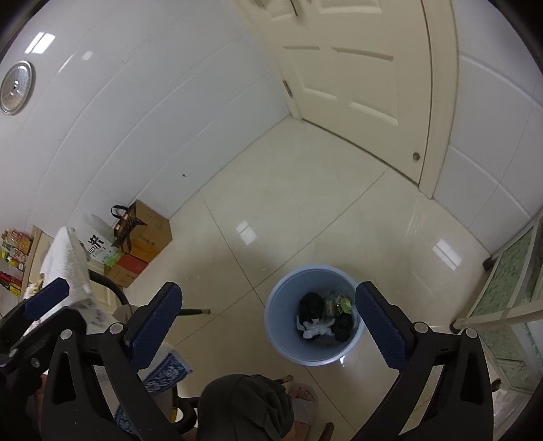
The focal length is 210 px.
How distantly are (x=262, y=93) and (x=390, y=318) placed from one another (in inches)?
50.32

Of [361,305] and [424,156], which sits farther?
[424,156]

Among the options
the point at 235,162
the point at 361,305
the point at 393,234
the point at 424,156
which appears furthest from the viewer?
the point at 235,162

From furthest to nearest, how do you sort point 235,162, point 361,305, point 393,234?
point 235,162 → point 393,234 → point 361,305

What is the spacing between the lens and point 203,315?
33.68 inches

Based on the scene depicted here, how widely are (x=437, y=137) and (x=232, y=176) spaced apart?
1.037 meters

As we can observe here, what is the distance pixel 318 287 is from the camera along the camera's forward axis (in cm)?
59.9

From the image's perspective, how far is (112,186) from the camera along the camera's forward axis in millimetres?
932

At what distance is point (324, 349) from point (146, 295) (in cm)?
106.9

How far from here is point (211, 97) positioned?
3.093 ft

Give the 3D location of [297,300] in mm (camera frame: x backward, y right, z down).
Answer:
(-602, 94, 234)

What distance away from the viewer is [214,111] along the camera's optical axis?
3.302 ft

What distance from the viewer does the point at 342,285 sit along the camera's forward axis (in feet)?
1.716

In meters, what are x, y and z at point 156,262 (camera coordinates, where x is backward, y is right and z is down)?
(-1.159, -0.684, 0.246)

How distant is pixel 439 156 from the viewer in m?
0.480

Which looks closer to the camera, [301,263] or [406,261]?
[406,261]

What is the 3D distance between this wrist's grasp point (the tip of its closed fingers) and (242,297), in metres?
0.754

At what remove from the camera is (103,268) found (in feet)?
3.670

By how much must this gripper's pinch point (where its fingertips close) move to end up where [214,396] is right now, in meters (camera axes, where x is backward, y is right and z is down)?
(-0.117, -0.086, 0.246)

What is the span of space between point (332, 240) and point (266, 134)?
831 millimetres

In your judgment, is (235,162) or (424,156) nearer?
(424,156)

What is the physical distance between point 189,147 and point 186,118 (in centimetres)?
17.0

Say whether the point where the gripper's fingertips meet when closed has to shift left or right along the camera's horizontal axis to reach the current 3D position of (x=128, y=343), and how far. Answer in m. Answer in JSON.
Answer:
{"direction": "left", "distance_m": 0.054}

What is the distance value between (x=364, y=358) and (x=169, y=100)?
1366mm

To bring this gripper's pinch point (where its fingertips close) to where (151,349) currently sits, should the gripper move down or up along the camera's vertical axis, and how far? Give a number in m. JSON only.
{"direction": "down", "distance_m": 0.019}

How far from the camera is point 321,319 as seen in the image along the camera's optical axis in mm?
582

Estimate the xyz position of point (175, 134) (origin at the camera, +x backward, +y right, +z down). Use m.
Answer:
(-0.973, -0.487, -0.474)
